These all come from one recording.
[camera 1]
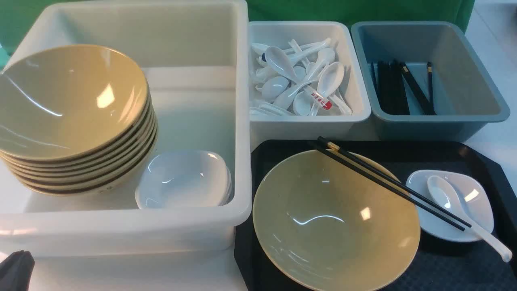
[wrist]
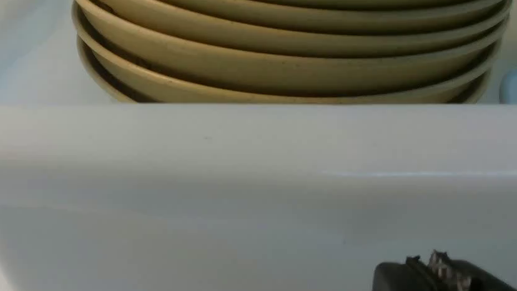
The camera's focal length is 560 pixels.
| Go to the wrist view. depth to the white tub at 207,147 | 128 mm |
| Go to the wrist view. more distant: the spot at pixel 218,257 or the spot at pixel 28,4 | The spot at pixel 28,4 |
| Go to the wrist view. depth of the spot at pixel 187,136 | 130 mm |
